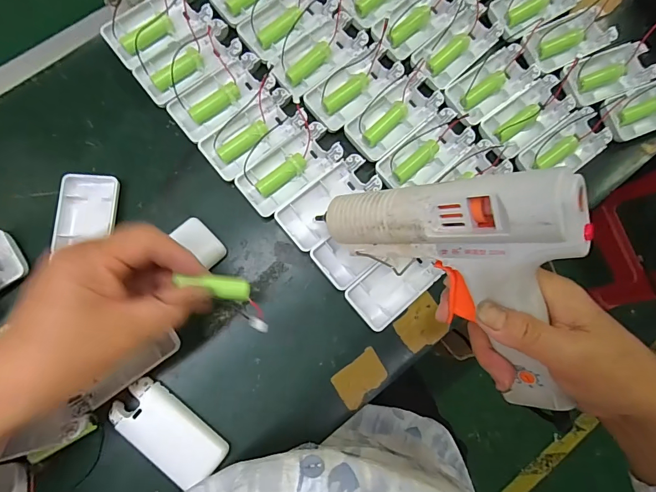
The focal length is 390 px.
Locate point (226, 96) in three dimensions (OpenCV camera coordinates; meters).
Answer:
(-0.092, -0.135, 0.349)

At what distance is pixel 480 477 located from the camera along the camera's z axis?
1.01 metres

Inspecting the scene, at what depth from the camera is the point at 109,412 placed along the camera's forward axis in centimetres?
30.4

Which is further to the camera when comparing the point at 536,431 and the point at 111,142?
the point at 536,431

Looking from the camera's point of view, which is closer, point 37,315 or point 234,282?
point 37,315

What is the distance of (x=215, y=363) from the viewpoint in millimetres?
328

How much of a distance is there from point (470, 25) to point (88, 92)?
0.36m

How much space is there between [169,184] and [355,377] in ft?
0.78

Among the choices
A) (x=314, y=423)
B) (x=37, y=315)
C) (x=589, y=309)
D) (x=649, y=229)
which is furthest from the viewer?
(x=649, y=229)

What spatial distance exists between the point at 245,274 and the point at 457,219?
7.39 inches

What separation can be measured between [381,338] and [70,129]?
1.094 ft

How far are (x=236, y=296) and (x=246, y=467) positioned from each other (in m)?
0.11

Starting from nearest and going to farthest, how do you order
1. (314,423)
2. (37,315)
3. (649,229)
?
(37,315) → (314,423) → (649,229)

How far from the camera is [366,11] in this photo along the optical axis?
0.37 metres

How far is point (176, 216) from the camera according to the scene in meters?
0.34

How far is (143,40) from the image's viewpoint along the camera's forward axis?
348 millimetres

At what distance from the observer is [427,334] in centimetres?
33.9

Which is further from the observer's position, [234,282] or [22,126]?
[22,126]

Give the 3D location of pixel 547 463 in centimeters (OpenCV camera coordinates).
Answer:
(57.7, 57.3, 101.9)

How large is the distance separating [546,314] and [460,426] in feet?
3.04

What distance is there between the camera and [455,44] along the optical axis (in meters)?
0.37

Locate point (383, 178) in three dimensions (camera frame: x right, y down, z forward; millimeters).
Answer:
(49, -61, 346)

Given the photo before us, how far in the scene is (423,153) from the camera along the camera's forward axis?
0.35 metres
